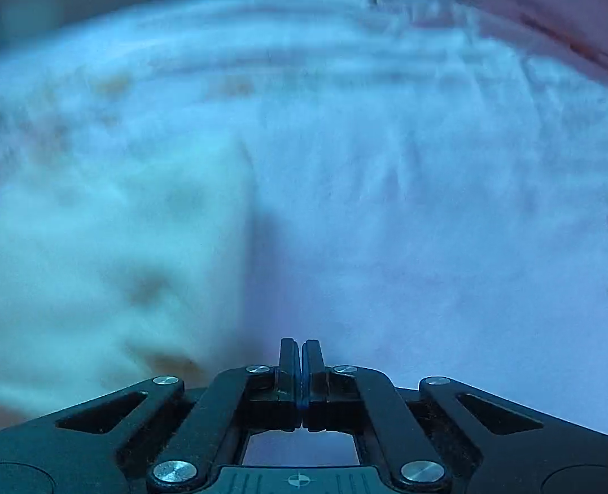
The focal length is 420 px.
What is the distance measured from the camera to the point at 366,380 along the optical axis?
9.2 centimetres

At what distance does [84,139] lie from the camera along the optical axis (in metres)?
0.368

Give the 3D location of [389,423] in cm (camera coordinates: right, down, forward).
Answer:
(1.6, 3.2, 7.1)

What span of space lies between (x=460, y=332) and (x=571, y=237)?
0.359ft

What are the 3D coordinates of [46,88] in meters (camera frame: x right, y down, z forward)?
(-0.398, -0.247, 0.533)

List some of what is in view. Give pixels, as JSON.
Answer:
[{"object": "garment", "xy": [72, 281]}]

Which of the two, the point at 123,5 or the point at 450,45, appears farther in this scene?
the point at 123,5

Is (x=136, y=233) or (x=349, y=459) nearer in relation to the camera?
(x=349, y=459)

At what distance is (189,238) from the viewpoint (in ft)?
0.602

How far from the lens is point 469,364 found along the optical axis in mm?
172

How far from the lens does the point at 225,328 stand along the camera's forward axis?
14.9cm

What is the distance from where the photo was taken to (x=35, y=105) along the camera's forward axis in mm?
476

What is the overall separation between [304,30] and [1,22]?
174.8 centimetres

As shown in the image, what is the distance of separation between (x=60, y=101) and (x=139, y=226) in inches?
15.50

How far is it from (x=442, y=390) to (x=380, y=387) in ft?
0.045

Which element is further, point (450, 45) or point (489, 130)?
point (450, 45)

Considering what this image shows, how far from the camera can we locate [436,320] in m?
0.190

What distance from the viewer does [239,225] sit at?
18.4cm
